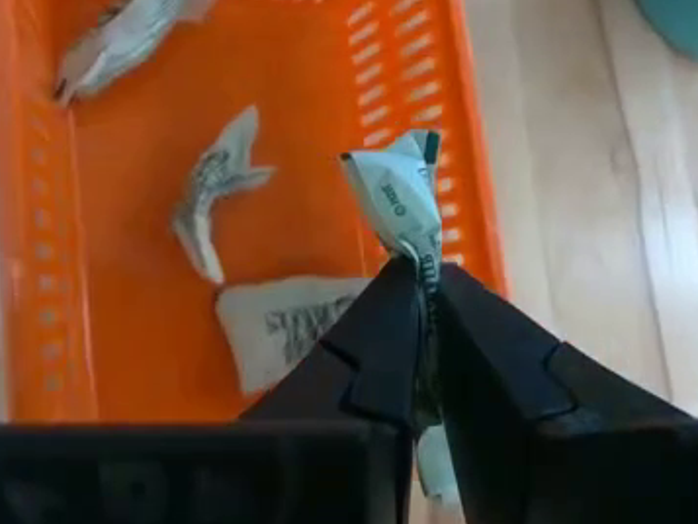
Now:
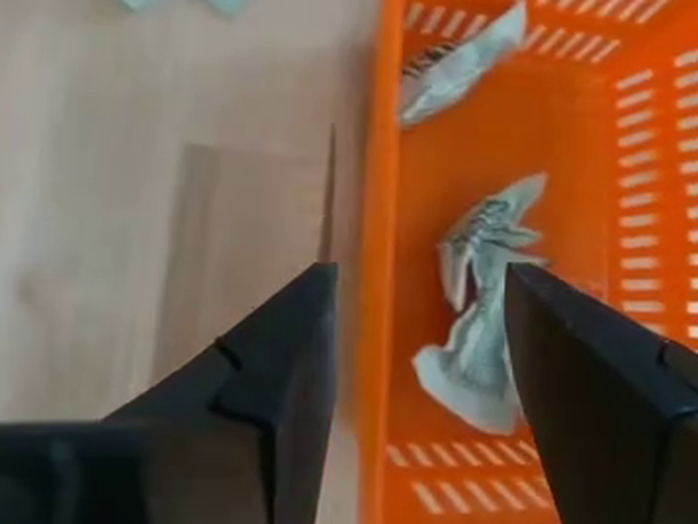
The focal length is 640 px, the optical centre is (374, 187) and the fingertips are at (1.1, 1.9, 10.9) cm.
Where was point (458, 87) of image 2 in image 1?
[142, 43]
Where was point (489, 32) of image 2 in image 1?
out of view
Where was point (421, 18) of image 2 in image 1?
out of view
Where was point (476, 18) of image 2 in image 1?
out of view
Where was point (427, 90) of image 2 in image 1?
[104, 51]
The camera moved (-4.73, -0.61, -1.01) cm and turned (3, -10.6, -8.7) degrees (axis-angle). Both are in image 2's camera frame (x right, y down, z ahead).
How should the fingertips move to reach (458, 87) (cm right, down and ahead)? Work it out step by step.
Same point in image 1: (142, 43)
Lens distortion: small
With the camera's turn undone = (142, 43) rotated by (-3, 10.6, 8.7) degrees = (290, 61)
Parallax in x = 290 - 458 = -168 px
Pixels from centre = 290 - 374 = -84 px
Depth = (focal length * move right - pixels from centre * move ahead) / parallax = (640 * (-4.73) - (-84) * (-1.01)) / (-168) = (-3027.2 - 84.84) / (-168) = -3112.04 / (-168) = 18.5 cm
Right of the camera = (x - centre x) * depth / focal length = (458 - 374) * 18.5 / 640 = 2.4 cm
Down from the camera = (y - centre y) * depth / focal length = (87 - 187) * 18.5 / 640 = -2.9 cm
Offset = (right, down, depth) - fingertips = (2.4, -2.9, 18.5) - (1.1, 1.9, 10.9) = (1.3, -4.8, 7.6) cm
Would closing now pinch that exact spot? no
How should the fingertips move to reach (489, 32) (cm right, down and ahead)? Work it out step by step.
Same point in image 1: out of view, so can't triangulate
Estimated depth: about 18.6 cm
Right of the camera = (x - centre x) * depth / focal length = (489 - 374) * 18.6 / 640 = 3.3 cm
Down from the camera = (y - centre y) * depth / focal length = (32 - 187) * 18.6 / 640 = -4.5 cm
Offset = (right, down, depth) - fingertips = (3.3, -4.5, 18.6) - (1.1, 1.9, 10.9) = (2.2, -6.4, 7.7) cm
Would closing now pinch that exact spot? no
